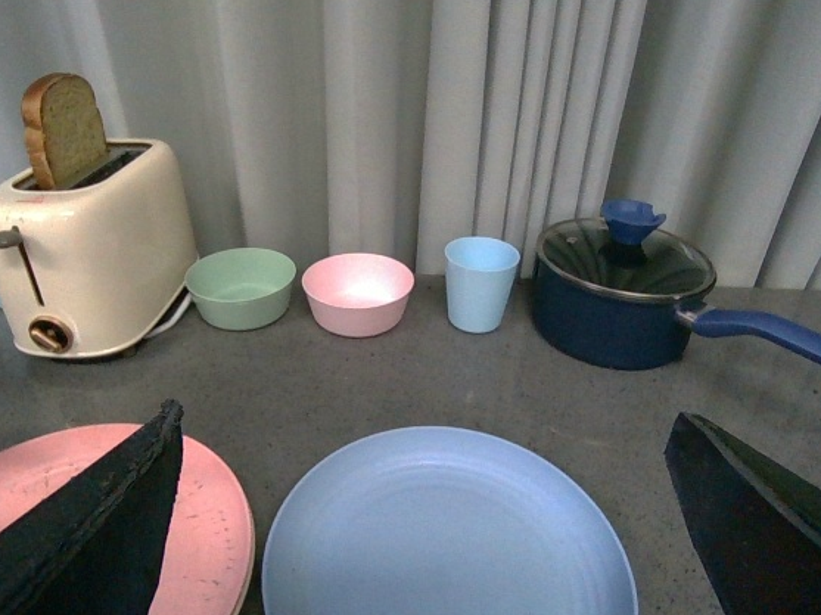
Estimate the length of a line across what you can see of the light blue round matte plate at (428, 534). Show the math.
True size ≈ 22.2 cm
Opposite edges: (268, 535), (615, 535)
Apparent size = 615 - 268 = 347 px
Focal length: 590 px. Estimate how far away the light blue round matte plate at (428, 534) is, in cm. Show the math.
Depth = focal length * true size / apparent size = 590 * 22.2 / 347 = 37.7 cm
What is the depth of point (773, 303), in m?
0.68
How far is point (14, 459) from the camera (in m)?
0.42
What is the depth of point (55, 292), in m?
0.51
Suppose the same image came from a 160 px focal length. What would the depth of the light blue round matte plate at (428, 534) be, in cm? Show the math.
Depth = focal length * true size / apparent size = 160 * 22.2 / 347 = 10.2 cm
